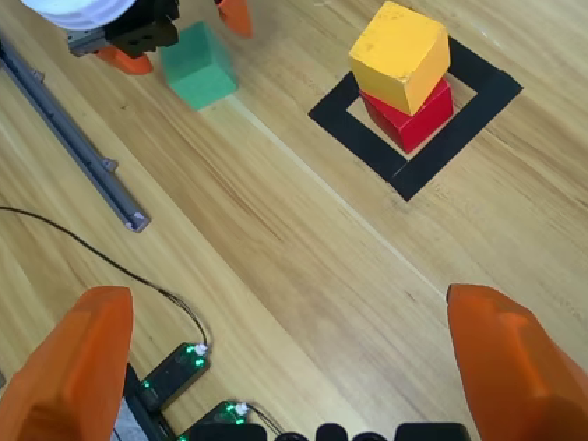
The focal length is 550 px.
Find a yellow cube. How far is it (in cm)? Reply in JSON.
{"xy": [401, 53], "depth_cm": 29.7}
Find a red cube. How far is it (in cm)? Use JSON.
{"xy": [404, 129], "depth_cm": 34.1}
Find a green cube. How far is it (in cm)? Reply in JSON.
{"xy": [196, 63], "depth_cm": 39.6}
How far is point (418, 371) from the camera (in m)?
0.342
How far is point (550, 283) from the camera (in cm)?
32.3
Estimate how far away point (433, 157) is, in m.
0.362
